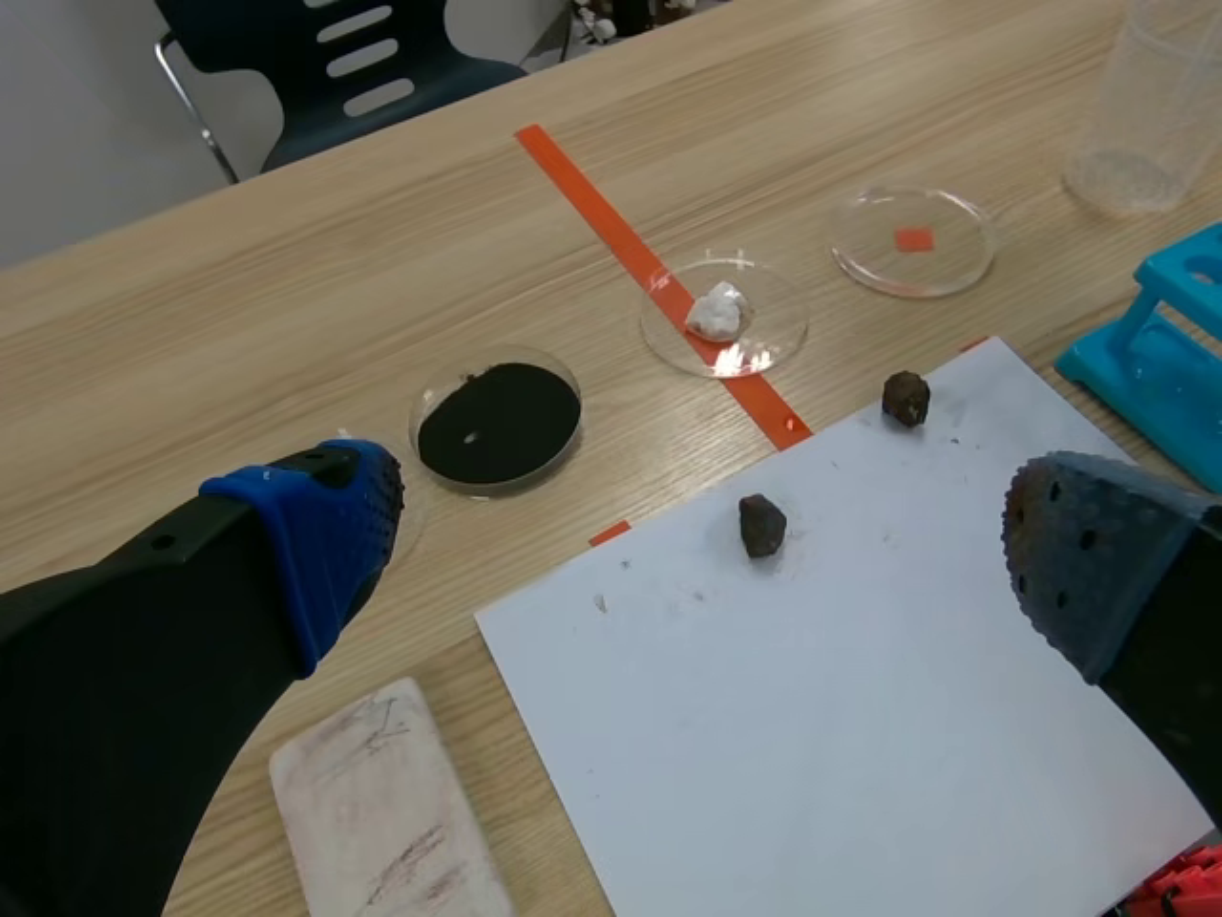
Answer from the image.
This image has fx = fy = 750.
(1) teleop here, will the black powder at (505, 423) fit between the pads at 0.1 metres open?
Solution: yes
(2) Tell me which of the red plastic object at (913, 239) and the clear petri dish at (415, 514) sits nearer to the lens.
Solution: clear petri dish
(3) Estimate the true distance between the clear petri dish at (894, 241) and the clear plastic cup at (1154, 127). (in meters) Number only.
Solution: 0.137
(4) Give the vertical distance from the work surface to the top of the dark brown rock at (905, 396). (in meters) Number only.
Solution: 0.019
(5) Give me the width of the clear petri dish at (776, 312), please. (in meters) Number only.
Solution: 0.092
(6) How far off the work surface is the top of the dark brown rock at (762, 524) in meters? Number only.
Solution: 0.021
